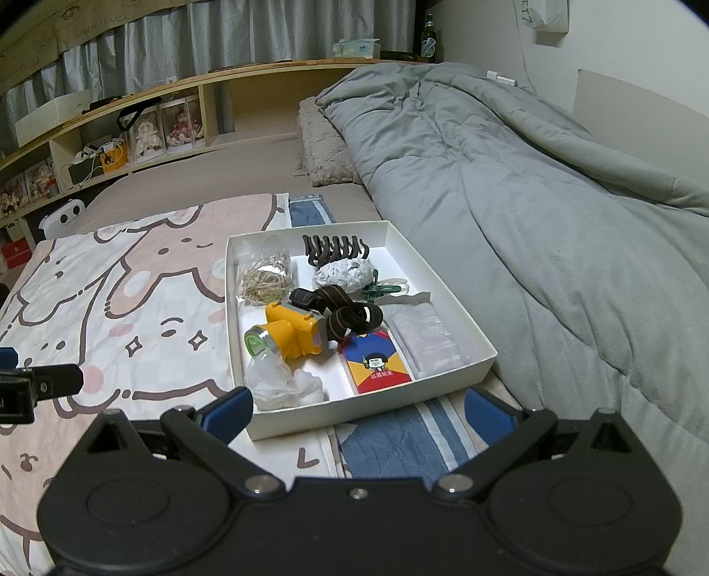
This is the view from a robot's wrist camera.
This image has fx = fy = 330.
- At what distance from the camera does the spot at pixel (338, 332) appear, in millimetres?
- Roughly 344 millimetres.
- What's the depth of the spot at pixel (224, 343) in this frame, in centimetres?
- Roughly 38.3 centimetres.
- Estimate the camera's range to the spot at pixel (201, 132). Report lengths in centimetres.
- Somewhere near 101.1 centimetres.
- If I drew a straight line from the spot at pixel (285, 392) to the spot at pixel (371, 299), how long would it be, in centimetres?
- Approximately 19.4 centimetres.
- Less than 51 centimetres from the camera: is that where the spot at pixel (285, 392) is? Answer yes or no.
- Yes.
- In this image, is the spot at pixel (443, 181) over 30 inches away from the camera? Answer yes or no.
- No.
